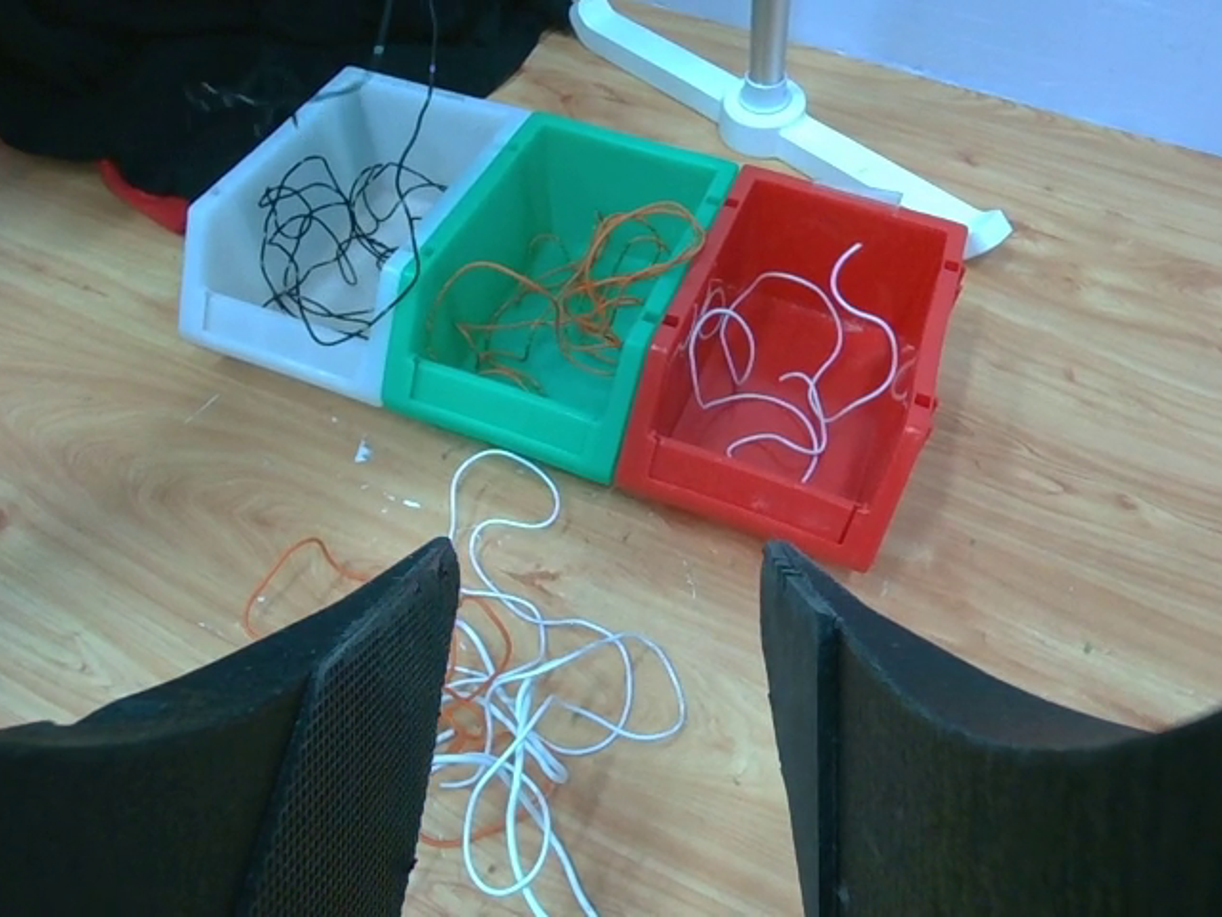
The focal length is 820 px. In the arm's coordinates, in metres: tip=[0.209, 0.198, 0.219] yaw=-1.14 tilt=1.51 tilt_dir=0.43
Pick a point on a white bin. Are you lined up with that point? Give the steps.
White bin: pixel (350, 125)
Spot straight below the gripper: (617, 827)
Offset right in the image ≈ -0.165 m
Offset up in the image ≈ 0.364 m
Image right, in the arm's axes = (cos(yaw), sin(yaw)) = (cos(-1.14), sin(-1.14)) = (0.418, -0.909)
Image up, in the arm's axes = (-sin(yaw), cos(yaw)) = (0.909, 0.418)
Move = offset right × image right + offset up × image up = -0.165 × (0.418, -0.909) + 0.364 × (0.909, 0.418) = (0.262, 0.302) m
New position = tip + move = (0.209, 0.198) + (0.262, 0.302) = (0.471, 0.500) m
Distance to move = √(0.262² + 0.302²) = 0.400 m
Lined up (within 0.02 m)? 0.400 ≥ 0.02, so no
